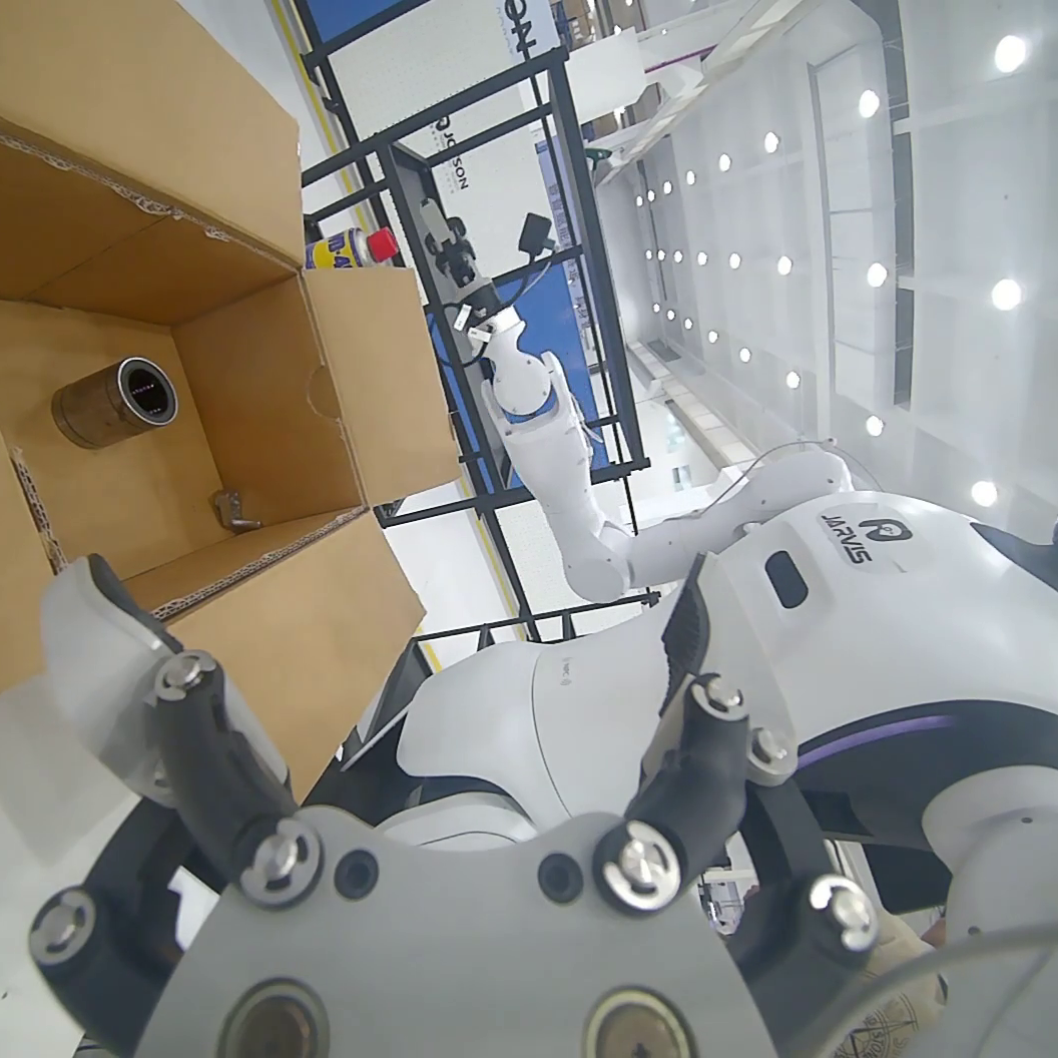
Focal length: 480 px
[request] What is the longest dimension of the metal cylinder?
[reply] 8.6cm
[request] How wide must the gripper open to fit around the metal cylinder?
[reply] 4.9cm
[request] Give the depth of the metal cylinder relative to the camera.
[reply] 32.2cm
